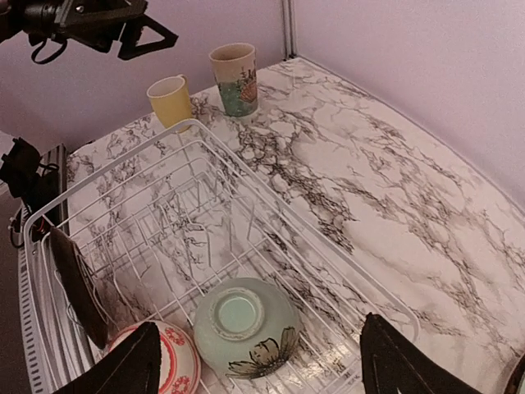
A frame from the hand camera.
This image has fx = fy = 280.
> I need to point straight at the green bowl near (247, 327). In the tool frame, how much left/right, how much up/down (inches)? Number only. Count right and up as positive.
[-0.3, -5.0]
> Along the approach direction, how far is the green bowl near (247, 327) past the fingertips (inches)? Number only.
4.0
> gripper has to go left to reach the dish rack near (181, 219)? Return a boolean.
True
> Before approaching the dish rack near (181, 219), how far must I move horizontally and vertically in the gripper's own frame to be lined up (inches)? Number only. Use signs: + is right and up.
[-4.6, -5.3]
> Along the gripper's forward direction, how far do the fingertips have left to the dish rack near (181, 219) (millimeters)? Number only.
311
